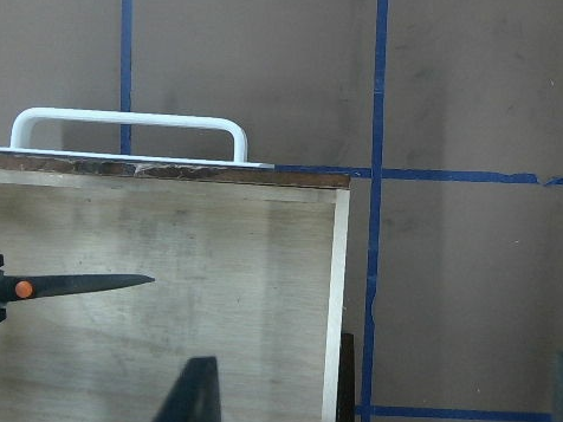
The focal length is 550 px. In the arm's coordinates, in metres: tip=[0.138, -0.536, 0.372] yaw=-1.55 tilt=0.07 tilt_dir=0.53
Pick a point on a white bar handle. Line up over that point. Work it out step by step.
White bar handle: pixel (24, 123)
Where the gripper would land: (368, 213)
Error right in the image ~ -0.270 m
Error up in the image ~ 0.089 m
Image right, in the arm's axes = (cos(yaw), sin(yaw)) = (cos(-1.55), sin(-1.55)) = (0.021, -1.000)
Image up, in the arm's axes = (-sin(yaw), cos(yaw)) = (1.000, 0.021)
Move = error right * image right + error up * image up = -0.270 * (0.021, -1.000) + 0.089 * (1.000, 0.021) = (0.083, 0.272) m
Target = tip + move = (0.138, -0.536) + (0.083, 0.272) = (0.221, -0.264) m
Length of the move = sqrt(0.083**2 + 0.272**2) = 0.284 m
Already lined up (within 0.02 m)? 0.284 >= 0.02, so no
